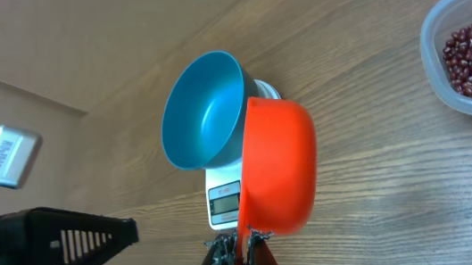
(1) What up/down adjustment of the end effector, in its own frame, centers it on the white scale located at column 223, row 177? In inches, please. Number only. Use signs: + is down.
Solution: 6.1
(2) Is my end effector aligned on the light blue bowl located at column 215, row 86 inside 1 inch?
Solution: no
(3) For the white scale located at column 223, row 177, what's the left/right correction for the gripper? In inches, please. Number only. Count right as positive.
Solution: -1.5
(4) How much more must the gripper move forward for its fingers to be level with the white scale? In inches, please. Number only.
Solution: 11.9
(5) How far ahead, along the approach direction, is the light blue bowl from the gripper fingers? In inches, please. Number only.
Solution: 14.9
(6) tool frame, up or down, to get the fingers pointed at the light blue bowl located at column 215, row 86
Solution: down
